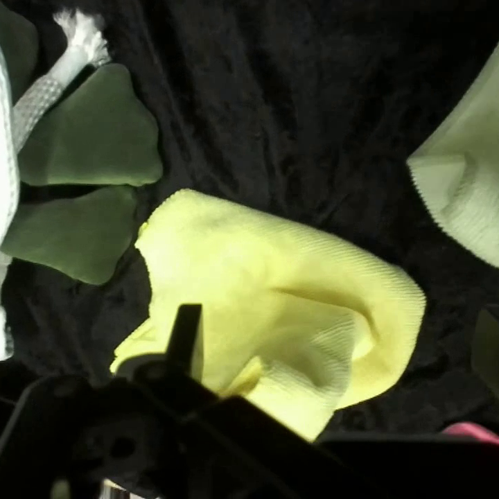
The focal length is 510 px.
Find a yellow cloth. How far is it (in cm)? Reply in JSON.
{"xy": [314, 309], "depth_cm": 26.4}
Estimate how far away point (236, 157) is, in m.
0.285
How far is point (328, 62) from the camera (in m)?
0.258
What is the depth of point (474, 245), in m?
0.225
